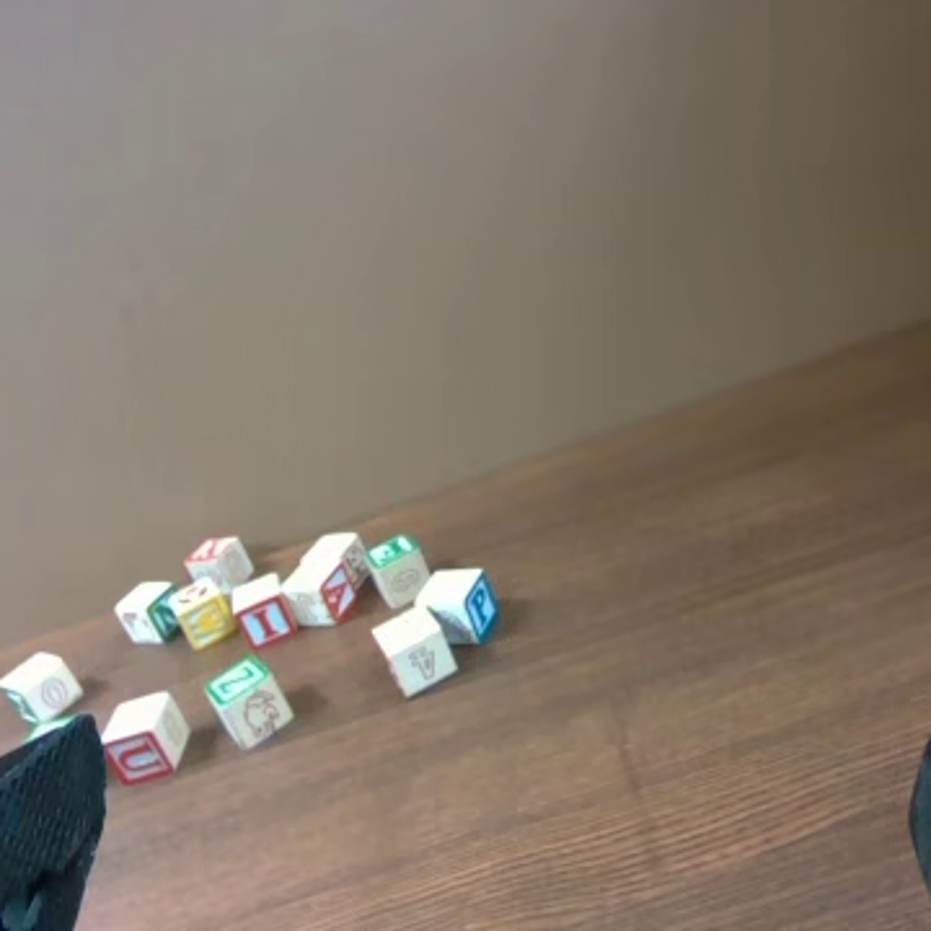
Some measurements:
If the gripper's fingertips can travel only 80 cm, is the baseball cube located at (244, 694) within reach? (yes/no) yes
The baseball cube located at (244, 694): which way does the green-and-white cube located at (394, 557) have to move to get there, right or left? left
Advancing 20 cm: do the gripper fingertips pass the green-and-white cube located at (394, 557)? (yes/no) no
